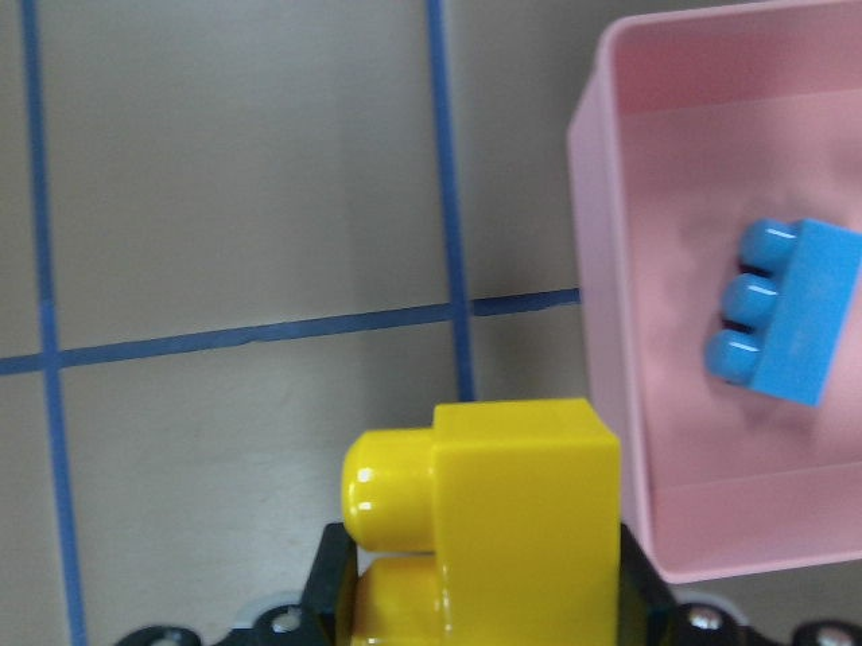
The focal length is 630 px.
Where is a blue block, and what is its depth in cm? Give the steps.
Location: (791, 308)
Opposite edges: (758, 390), (812, 219)
Size in pixels = sqrt((812 - 758)**2 + (390 - 219)**2) = 179 px
Real size ~ 9.8 cm
Distance = focal length * real size / size in pixels = 630 * 9.8 / 179 = 34.5 cm
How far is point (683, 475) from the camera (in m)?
0.389
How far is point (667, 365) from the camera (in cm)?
38.5
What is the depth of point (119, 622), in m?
0.390
